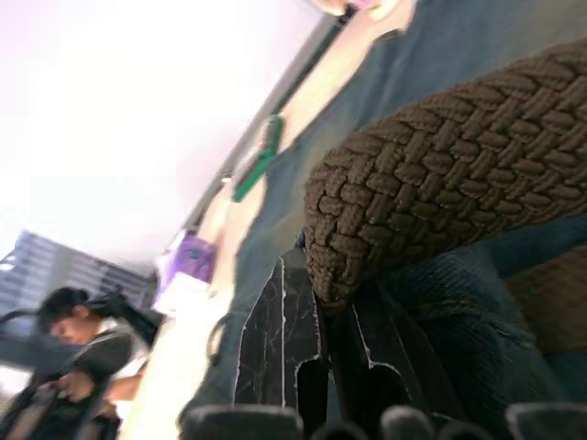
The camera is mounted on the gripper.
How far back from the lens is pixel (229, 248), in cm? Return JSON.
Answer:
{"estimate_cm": 61}
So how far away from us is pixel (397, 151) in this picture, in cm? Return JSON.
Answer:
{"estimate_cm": 6}
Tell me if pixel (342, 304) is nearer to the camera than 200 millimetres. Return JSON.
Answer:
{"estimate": true}
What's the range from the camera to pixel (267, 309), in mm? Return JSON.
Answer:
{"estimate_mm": 67}
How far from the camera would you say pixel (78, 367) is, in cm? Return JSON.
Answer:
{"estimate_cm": 23}
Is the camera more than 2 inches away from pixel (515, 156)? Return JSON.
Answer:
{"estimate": true}
